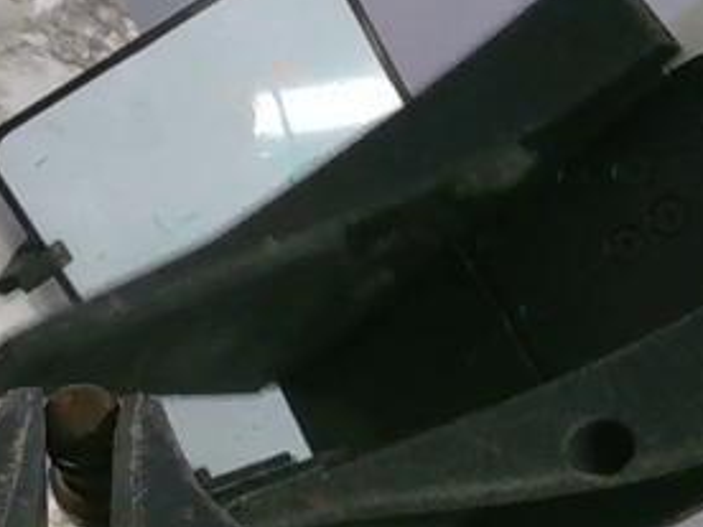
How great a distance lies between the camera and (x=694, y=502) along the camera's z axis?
17.8 cm

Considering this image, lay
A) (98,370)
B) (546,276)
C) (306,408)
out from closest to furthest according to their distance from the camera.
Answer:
(98,370) → (546,276) → (306,408)

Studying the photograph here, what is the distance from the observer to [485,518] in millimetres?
190

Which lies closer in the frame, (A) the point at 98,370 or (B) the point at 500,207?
(A) the point at 98,370

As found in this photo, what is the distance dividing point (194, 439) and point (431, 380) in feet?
1.31

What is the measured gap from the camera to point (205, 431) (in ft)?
1.93

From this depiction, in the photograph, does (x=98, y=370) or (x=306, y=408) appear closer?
(x=98, y=370)

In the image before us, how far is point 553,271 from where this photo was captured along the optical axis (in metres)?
0.20

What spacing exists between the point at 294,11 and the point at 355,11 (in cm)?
3.3

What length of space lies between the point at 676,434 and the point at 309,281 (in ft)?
0.19

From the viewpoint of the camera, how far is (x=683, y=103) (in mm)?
192

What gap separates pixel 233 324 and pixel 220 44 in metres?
0.41

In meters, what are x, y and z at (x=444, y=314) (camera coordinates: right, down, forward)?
(0.016, 0.009, 0.207)

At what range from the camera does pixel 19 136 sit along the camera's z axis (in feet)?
1.77

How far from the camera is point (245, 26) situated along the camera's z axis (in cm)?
56.9

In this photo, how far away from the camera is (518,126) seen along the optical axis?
0.604 ft

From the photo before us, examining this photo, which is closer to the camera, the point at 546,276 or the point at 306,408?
the point at 546,276

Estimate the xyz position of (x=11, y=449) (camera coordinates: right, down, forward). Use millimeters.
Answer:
(-36, 20, 113)

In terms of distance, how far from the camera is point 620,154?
19.5 cm

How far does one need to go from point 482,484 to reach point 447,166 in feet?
0.17

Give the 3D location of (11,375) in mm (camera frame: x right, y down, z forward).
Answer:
(-51, 17, 159)

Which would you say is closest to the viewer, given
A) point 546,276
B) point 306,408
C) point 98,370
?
point 98,370

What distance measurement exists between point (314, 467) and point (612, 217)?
0.221 feet
